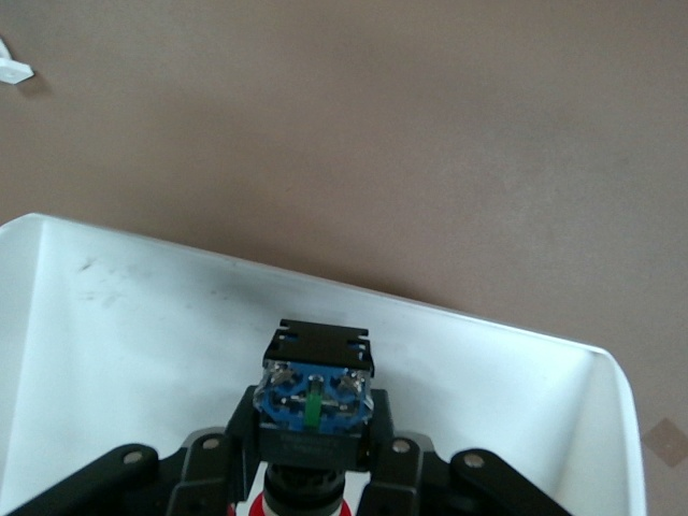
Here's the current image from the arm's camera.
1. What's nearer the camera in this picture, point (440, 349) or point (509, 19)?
point (440, 349)
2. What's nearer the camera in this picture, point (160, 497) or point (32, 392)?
point (160, 497)
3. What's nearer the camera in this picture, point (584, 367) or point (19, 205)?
point (584, 367)
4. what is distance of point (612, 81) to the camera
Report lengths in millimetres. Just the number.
282
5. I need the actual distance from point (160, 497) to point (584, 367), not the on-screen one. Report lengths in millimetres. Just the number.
181
